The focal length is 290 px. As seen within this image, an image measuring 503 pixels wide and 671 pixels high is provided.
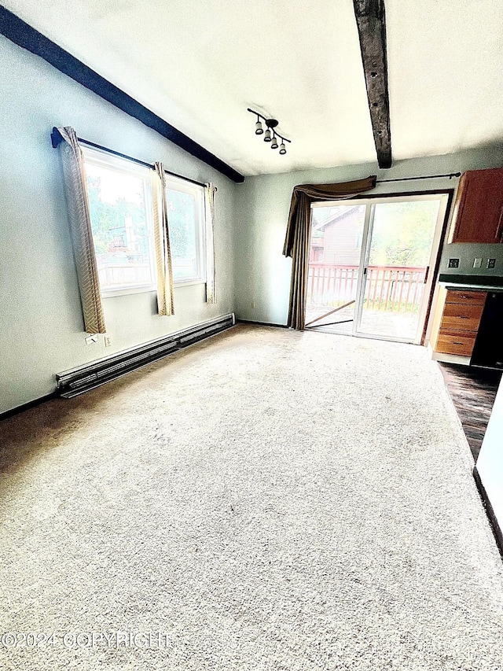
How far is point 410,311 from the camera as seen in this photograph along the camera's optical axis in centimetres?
475

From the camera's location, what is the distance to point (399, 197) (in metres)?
3.78

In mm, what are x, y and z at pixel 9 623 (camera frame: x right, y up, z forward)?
(-812, -963, 958)

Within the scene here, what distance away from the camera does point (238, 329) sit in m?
4.76

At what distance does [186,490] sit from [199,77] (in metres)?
3.16

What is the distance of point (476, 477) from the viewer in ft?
5.24

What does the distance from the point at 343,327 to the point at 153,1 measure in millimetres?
4128

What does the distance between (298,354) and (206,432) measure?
1852 millimetres

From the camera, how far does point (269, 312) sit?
498cm

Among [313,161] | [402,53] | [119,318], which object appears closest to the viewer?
[402,53]

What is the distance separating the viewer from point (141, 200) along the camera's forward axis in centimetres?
314

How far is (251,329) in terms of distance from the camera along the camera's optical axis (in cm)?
479

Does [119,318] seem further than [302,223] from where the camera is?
No

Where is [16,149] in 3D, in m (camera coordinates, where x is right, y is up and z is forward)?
(-1.67, 1.32, 2.03)

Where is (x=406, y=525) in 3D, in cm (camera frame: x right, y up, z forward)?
(73, -89, 134)

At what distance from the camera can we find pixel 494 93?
7.47 ft

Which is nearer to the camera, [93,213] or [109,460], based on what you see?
[109,460]

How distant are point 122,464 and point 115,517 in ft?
1.26

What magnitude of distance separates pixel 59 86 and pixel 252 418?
299 cm

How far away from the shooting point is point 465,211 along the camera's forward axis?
3178 millimetres

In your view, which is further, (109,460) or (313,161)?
(313,161)

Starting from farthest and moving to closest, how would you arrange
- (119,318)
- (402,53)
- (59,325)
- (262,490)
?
(119,318)
(59,325)
(402,53)
(262,490)

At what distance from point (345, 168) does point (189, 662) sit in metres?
4.80
